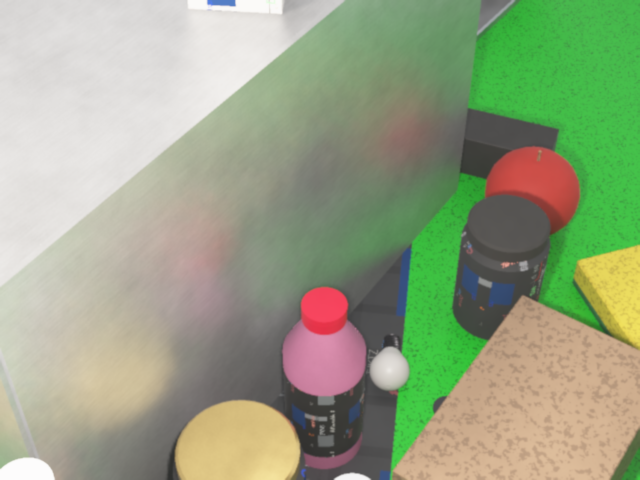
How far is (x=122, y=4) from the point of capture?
25.09 inches

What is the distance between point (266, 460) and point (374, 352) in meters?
0.220

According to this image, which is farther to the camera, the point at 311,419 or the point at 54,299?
the point at 311,419

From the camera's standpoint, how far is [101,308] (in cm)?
55.3

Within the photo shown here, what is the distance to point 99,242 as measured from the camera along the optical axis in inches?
20.73

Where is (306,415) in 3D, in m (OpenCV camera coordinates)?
(-0.009, 0.122, 0.723)

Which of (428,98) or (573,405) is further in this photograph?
(428,98)

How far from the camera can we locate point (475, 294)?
815 mm

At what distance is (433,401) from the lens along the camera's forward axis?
80.9cm

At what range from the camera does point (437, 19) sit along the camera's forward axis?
0.772 meters

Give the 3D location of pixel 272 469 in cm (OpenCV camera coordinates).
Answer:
(-2.9, 14.0, 63.7)

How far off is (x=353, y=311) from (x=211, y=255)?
0.266m

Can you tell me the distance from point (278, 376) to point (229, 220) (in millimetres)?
203

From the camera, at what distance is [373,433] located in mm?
789

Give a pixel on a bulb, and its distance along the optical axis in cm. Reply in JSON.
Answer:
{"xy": [389, 365], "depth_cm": 79.7}

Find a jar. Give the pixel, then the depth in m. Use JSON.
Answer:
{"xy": [499, 261], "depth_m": 0.782}

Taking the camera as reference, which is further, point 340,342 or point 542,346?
point 542,346

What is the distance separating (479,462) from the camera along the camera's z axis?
0.683 m

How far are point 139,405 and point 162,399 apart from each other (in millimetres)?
24
